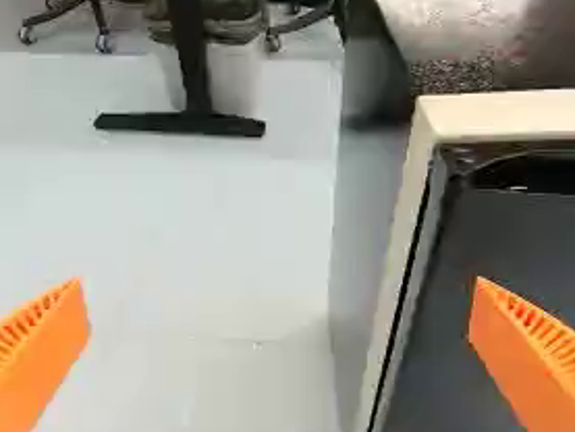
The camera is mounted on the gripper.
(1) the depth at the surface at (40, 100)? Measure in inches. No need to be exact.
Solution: 70 inches
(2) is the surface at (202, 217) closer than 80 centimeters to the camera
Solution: no
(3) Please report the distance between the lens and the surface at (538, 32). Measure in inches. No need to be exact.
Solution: 17 inches
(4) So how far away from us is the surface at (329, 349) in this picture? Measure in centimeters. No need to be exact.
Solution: 109 centimeters
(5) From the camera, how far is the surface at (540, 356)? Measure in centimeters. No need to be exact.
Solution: 14 centimeters
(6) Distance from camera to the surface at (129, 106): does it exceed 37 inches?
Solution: yes
